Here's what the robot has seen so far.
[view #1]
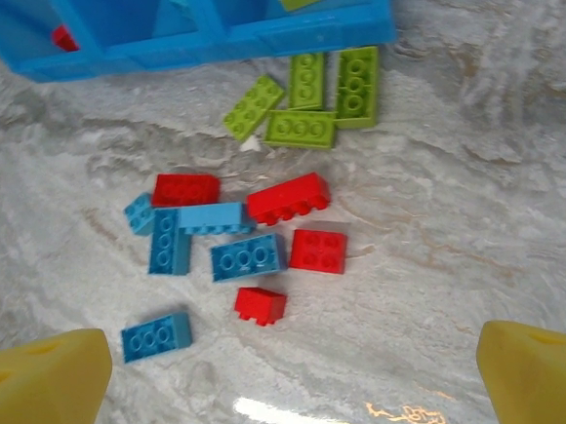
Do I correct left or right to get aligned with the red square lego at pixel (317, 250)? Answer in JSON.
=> {"value": "right"}
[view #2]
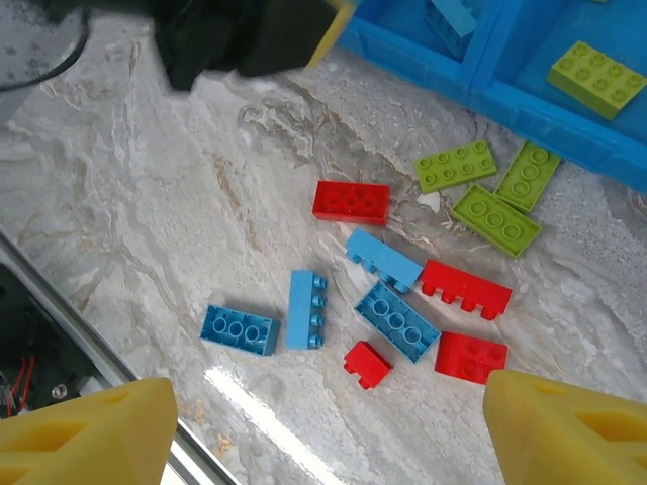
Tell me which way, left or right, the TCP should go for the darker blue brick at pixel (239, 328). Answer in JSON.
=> {"value": "left"}
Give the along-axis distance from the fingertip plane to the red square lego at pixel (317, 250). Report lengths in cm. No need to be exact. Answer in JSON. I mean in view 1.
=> {"value_cm": 19}
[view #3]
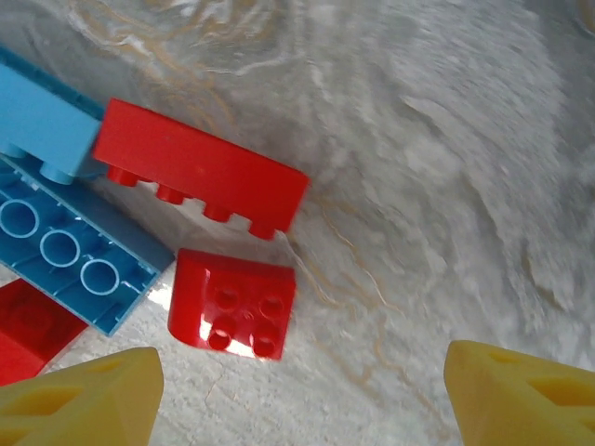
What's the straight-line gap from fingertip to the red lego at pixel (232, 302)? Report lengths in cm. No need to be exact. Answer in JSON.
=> {"value_cm": 5}
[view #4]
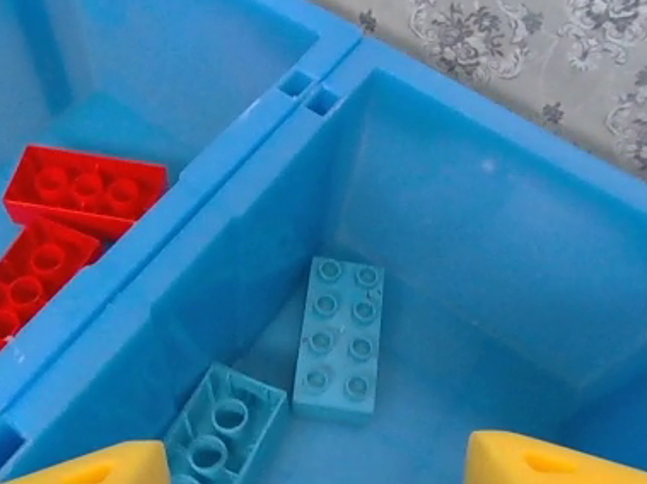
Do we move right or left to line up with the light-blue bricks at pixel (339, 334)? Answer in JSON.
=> {"value": "right"}
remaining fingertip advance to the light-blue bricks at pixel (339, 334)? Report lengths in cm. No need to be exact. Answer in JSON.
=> {"value_cm": 15}
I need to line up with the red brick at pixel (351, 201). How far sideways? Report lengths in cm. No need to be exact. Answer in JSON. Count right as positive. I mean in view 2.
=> {"right_cm": 2}
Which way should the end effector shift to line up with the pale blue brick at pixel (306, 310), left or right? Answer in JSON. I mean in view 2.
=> {"value": "left"}
